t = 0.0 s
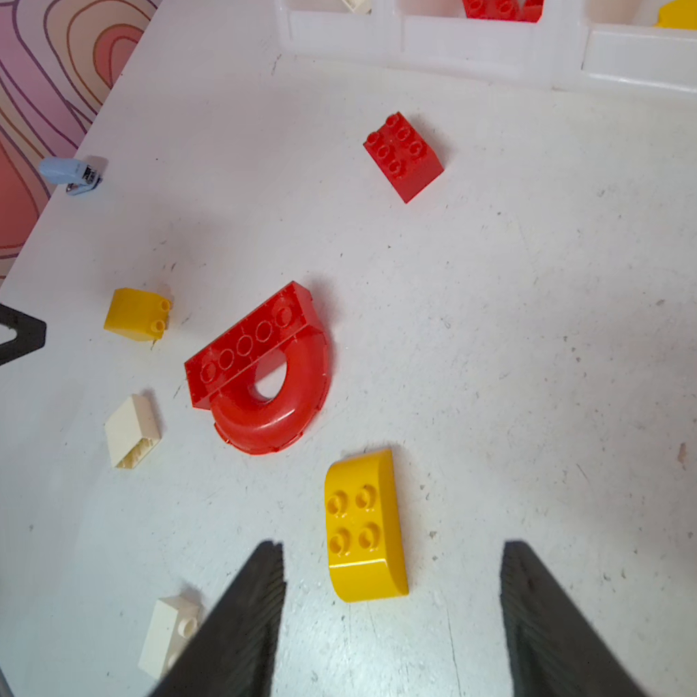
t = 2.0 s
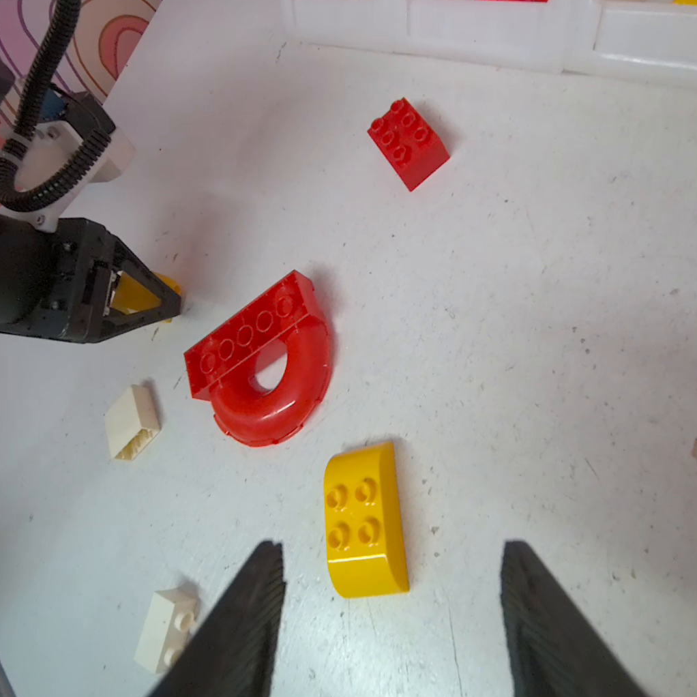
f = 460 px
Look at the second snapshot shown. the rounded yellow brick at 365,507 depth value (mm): 216
